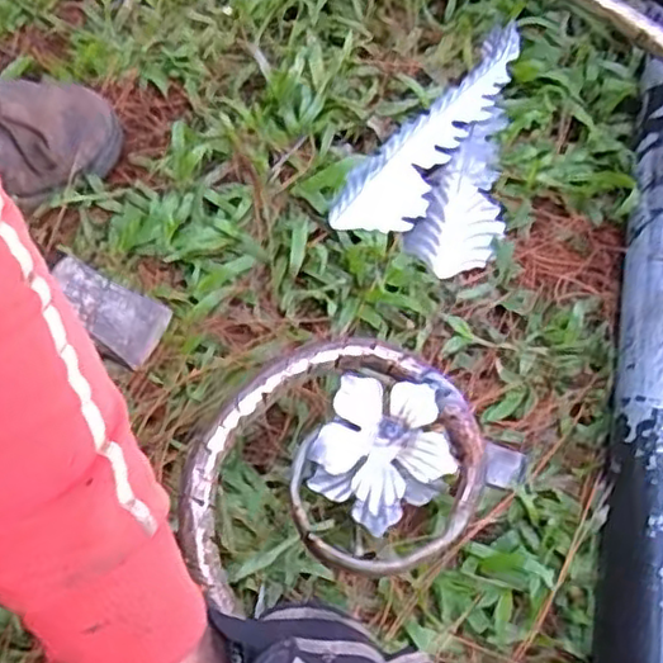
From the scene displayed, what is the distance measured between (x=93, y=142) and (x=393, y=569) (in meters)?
0.421

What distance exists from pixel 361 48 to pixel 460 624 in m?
0.495

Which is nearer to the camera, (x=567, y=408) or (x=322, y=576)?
(x=322, y=576)

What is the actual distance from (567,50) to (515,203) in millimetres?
176

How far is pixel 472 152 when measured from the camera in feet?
2.184

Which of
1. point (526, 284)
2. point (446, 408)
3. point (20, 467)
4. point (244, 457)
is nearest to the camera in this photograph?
point (20, 467)

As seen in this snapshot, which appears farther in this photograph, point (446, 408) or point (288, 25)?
point (288, 25)

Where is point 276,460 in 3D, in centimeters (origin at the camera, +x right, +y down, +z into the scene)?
(-3.7, 8.9, 54.6)

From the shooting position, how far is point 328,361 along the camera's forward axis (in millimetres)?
488

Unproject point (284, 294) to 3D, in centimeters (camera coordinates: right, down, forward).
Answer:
(-3.6, -2.8, 60.7)

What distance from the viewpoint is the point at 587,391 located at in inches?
22.49

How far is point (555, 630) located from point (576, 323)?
8.75 inches

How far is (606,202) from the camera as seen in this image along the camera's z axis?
2.144 ft

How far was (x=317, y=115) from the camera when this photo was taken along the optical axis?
0.682 meters

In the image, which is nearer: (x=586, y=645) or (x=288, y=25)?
(x=586, y=645)

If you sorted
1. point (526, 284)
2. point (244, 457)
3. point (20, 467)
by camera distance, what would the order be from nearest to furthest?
point (20, 467), point (244, 457), point (526, 284)

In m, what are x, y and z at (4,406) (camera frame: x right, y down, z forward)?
(-0.107, 0.024, 0.260)

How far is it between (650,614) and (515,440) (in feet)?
0.470

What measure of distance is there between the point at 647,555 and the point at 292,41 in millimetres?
519

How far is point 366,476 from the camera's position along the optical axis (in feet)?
1.487

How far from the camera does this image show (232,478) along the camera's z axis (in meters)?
0.543

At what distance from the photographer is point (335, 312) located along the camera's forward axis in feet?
1.976

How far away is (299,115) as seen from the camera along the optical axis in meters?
0.679
